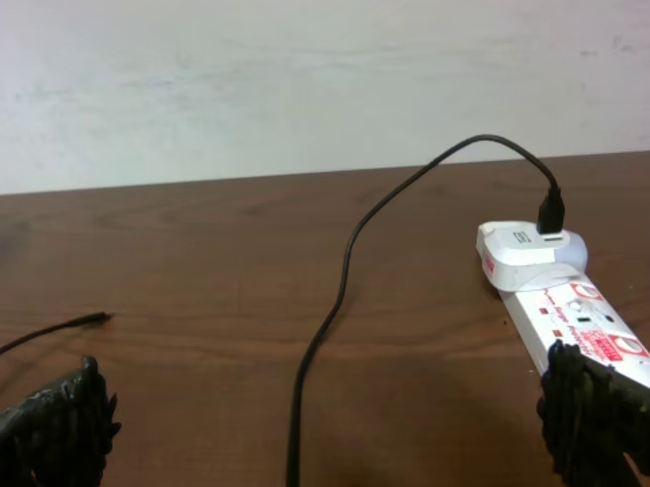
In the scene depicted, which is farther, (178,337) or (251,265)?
(251,265)

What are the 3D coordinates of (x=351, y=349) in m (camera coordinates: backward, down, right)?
(-0.330, 0.080, 0.019)

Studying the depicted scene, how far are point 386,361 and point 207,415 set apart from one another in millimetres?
128

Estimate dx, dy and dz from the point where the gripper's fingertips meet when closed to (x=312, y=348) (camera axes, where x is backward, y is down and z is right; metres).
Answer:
(-0.237, 0.045, -0.008)

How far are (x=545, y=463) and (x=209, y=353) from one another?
0.23m

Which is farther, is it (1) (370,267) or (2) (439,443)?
(1) (370,267)

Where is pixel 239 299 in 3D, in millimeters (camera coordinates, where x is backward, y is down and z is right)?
(-393, 50, -77)

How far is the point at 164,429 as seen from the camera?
283 mm

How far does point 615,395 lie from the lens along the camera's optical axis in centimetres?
7.7

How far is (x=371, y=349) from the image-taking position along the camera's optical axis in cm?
32.8

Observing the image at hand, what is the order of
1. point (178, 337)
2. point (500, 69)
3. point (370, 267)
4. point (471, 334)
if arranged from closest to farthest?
point (471, 334) < point (178, 337) < point (370, 267) < point (500, 69)

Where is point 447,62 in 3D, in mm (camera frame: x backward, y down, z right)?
(-540, -222, 150)

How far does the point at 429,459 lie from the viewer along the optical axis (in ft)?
0.83

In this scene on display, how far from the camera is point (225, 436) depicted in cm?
27.5

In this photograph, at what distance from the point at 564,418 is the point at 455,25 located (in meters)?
0.53

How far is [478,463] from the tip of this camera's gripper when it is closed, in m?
0.20

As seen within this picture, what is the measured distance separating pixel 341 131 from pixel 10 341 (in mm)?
433

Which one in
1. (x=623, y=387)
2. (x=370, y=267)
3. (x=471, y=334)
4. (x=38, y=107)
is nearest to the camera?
(x=623, y=387)

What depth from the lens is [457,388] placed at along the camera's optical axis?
0.29m

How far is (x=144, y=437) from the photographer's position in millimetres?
279

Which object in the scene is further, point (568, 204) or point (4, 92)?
point (4, 92)

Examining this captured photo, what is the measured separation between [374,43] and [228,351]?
1.314 feet

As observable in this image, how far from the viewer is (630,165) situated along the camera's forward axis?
55.4cm

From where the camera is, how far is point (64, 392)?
0.08 metres

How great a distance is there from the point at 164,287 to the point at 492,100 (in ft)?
1.49

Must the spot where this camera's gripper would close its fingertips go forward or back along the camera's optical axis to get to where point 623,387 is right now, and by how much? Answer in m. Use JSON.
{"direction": "back", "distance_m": 0.017}

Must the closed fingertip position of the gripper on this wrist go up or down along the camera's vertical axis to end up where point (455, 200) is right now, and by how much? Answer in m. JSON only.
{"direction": "up", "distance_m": 0.084}
